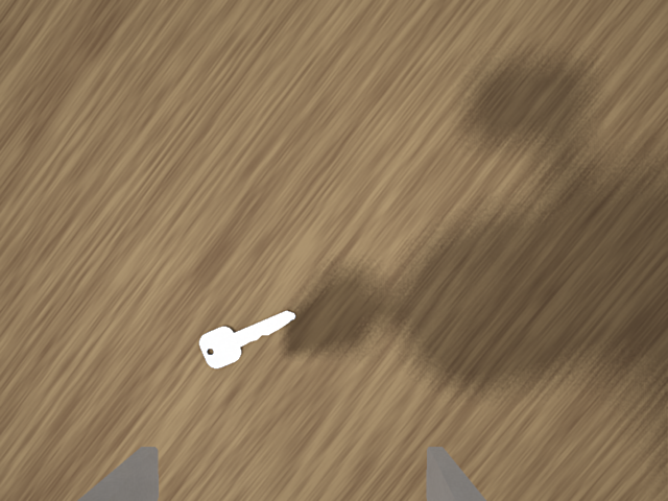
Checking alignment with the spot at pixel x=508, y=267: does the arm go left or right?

right

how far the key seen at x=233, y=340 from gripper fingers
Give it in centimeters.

around 11.7 centimeters

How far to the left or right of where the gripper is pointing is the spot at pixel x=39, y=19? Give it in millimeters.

141 millimeters left

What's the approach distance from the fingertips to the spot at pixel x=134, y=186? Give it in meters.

around 0.119 meters

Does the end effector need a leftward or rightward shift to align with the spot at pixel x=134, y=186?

left

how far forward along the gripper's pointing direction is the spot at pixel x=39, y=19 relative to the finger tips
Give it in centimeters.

around 12.5 centimeters

